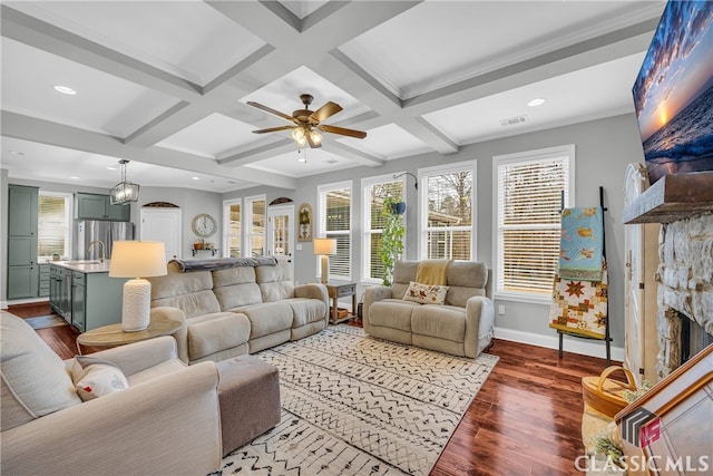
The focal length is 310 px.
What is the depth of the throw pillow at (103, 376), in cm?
146.6
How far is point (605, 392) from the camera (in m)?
1.762
